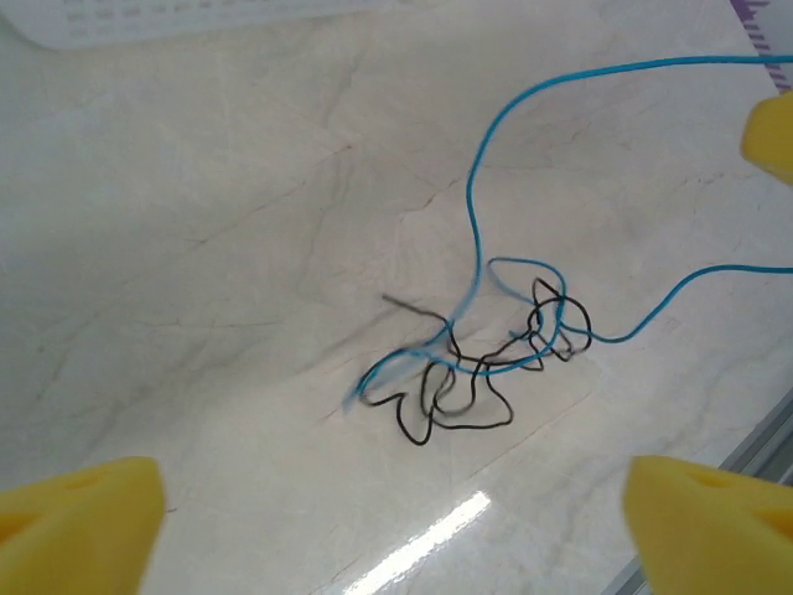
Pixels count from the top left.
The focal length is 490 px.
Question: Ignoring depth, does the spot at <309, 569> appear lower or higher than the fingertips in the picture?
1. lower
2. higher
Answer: 1

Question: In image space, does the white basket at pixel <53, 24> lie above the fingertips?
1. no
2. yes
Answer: 2

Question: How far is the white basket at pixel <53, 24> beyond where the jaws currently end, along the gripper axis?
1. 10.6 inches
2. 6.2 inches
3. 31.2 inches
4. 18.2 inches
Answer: 2

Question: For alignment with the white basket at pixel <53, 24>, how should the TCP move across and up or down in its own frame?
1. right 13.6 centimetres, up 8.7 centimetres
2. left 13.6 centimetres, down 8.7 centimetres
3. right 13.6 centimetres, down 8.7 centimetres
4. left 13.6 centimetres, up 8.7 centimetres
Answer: 4

